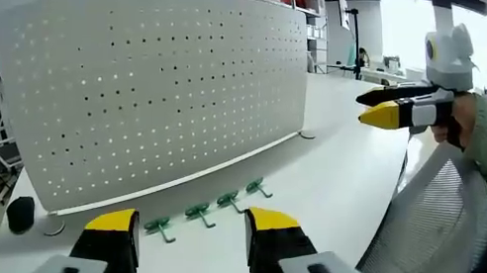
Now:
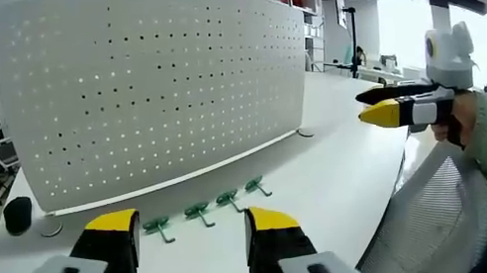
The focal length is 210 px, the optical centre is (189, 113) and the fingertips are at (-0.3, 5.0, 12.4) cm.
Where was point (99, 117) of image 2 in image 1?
[102, 118]
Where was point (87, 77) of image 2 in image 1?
[90, 79]
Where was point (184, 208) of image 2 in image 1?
[185, 208]
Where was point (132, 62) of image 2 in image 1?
[134, 65]
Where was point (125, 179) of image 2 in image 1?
[127, 180]
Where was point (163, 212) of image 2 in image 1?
[164, 213]
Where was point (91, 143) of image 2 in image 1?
[94, 144]
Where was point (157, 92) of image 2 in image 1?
[159, 94]
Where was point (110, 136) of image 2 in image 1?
[112, 137]
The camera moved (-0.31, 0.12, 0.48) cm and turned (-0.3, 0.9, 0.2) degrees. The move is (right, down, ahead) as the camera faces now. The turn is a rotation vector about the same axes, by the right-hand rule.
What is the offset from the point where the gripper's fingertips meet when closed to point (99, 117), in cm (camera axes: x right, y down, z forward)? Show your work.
Match in image 1: (102, 118)
Lens distortion: small
With the camera's turn undone = (102, 118) rotated by (0.3, -0.9, -0.2) degrees = (98, 117)
Disparity in x = 98 - 99 = -1 px, too small to triangulate
Depth: about 30.9 cm
Right of the camera: about -14.2 cm
Down from the camera: about 0.6 cm
Offset = (right, down, depth) - fingertips = (-14.2, 0.6, 30.9) - (-0.3, 5.0, 12.4) = (-13.9, -4.4, 18.5) cm
Between the fingers? no
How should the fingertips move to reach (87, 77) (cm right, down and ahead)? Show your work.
Match in image 1: (90, 79)
Lens distortion: too large to triangulate
Depth: about 28.5 cm
Right of the camera: about -15.3 cm
Down from the camera: about -5.4 cm
Offset = (right, down, depth) - fingertips = (-15.3, -5.4, 28.5) - (-0.3, 5.0, 12.4) = (-15.0, -10.4, 16.1) cm
Between the fingers? no
